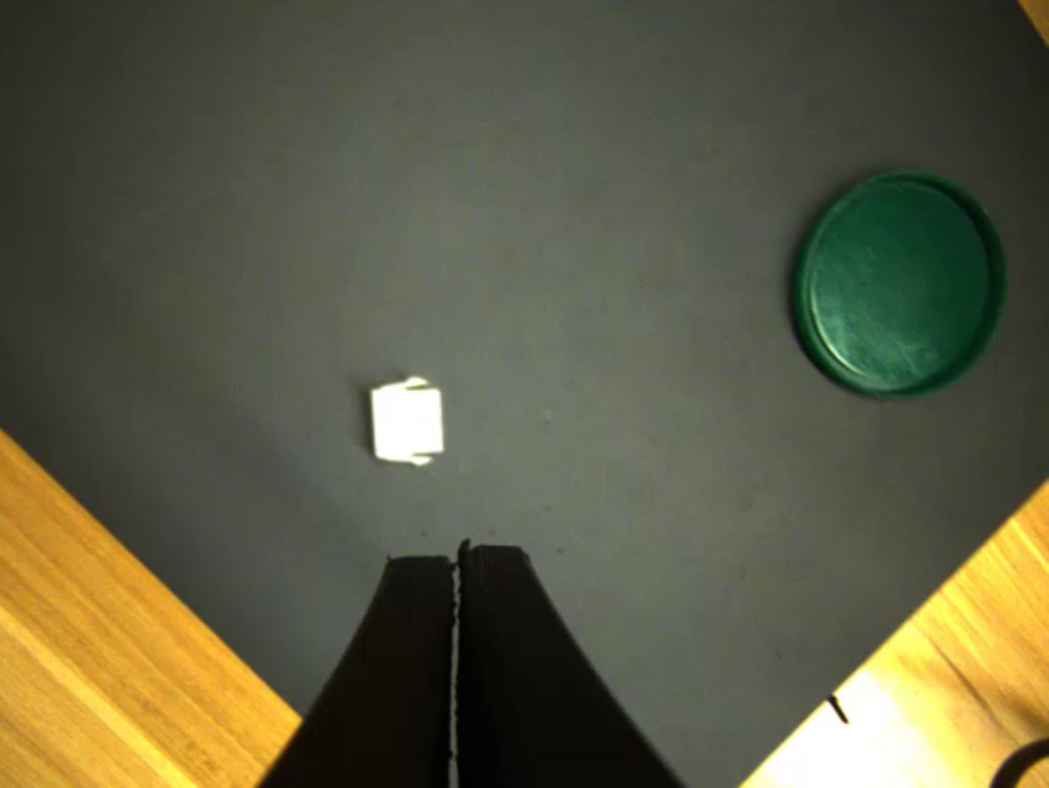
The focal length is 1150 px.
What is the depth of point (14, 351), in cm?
34.0
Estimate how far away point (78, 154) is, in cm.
34.0
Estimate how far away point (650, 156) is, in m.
0.377
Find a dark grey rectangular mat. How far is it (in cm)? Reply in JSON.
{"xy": [555, 341], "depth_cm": 37.6}
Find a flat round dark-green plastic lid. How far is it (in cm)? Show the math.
Location: (900, 285)
Edge pixels: (899, 171), (899, 394)
Size in pixels = 394 − 171 = 223 px
True size ≈ 7.3 cm
Depth = focal length × true size ÷ size in pixels = 1150 × 7.3 ÷ 223 = 37.6 cm
